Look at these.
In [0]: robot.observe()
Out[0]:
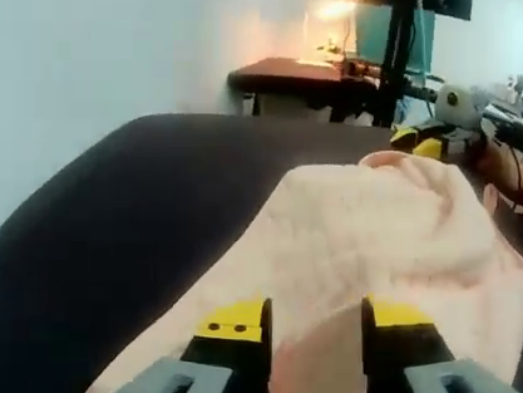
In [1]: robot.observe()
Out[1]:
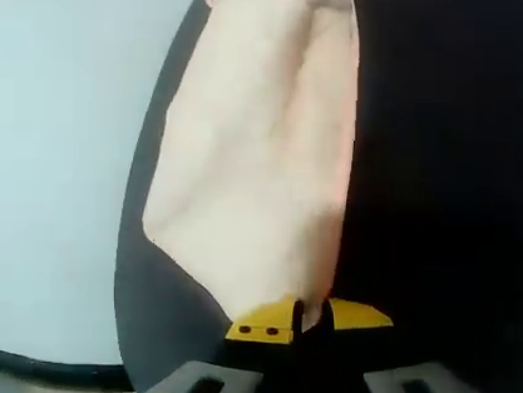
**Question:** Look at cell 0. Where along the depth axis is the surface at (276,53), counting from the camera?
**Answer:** Close to 1776 mm.

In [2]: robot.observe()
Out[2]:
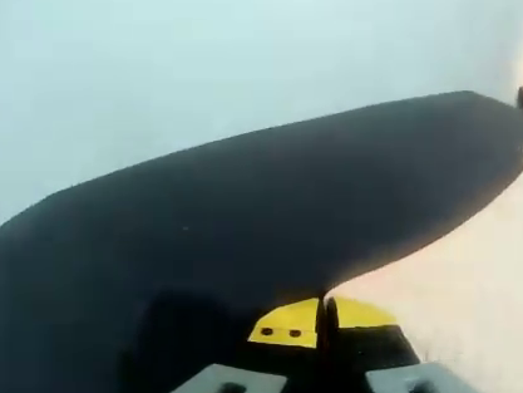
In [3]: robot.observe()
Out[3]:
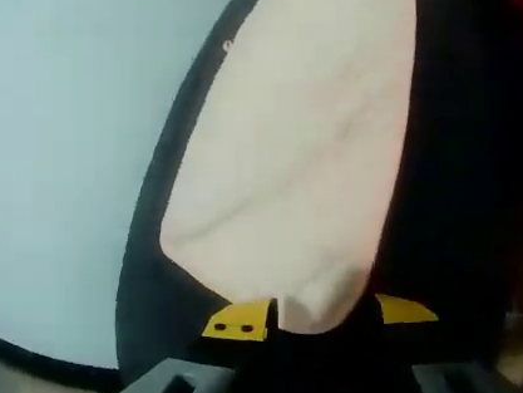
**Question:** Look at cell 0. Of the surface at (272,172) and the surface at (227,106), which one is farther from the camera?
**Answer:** The surface at (227,106) is farther.

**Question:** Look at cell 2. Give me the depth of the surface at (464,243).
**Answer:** 160 mm, roughly.

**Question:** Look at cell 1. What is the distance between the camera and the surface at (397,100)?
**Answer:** Approximately 101 mm.

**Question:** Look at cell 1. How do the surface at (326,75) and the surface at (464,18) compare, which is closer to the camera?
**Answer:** The surface at (464,18) is closest.

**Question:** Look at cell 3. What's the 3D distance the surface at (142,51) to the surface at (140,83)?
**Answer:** Somewhere around 97 mm.

